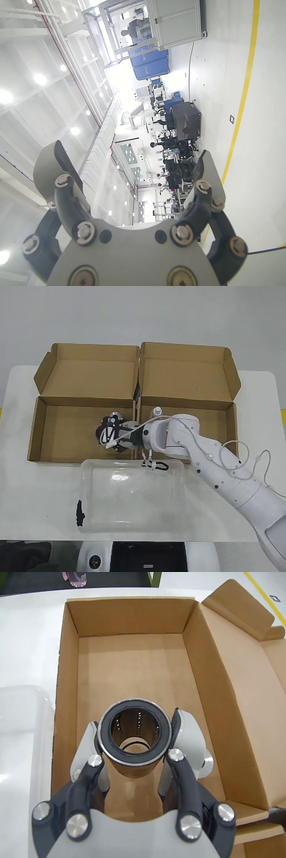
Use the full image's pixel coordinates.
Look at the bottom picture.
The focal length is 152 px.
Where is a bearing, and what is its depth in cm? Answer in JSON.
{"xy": [134, 758], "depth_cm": 9.9}
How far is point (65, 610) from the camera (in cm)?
22.1
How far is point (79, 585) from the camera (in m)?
0.629
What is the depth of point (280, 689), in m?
0.285
